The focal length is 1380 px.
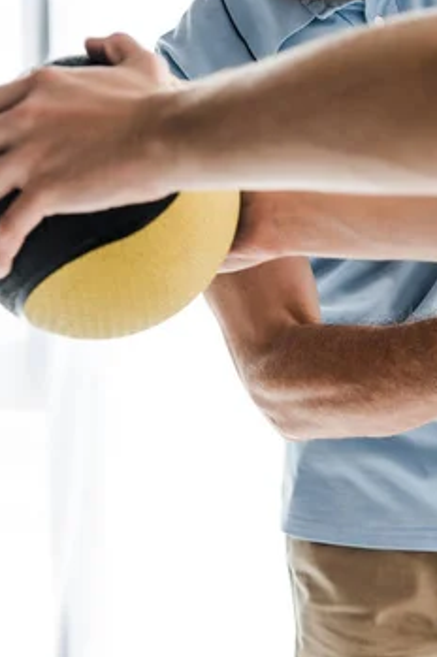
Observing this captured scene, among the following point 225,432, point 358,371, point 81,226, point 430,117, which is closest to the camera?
point 430,117

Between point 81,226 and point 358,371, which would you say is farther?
point 358,371

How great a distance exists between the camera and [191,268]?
112cm

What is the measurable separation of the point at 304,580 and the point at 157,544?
0.87 m

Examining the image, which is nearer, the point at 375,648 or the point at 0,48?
the point at 375,648

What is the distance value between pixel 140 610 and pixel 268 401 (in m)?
1.11

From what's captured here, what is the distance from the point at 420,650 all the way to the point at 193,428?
0.92 m

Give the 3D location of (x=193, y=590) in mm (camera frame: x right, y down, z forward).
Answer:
(-47, 492, 2637)

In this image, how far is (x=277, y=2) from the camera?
1.73m

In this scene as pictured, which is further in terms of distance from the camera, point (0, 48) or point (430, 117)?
point (0, 48)

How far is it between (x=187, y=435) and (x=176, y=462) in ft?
0.19

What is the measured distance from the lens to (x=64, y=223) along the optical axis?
1067 millimetres

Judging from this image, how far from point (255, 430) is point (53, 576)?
52 centimetres

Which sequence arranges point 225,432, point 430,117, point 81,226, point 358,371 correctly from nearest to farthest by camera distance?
point 430,117 → point 81,226 → point 358,371 → point 225,432

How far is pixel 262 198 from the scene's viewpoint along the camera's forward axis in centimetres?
125

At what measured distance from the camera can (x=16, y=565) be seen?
2.78 meters

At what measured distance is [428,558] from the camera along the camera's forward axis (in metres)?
1.71

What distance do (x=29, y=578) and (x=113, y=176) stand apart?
2018 millimetres

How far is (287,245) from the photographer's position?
1.27 metres

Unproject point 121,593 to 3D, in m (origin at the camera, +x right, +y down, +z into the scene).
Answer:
(-0.19, 0.51, 2.70)

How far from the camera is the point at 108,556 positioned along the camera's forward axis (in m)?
2.69

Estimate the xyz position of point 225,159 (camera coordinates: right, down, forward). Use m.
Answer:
(0.00, -0.10, 0.83)

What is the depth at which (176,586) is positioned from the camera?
2652mm
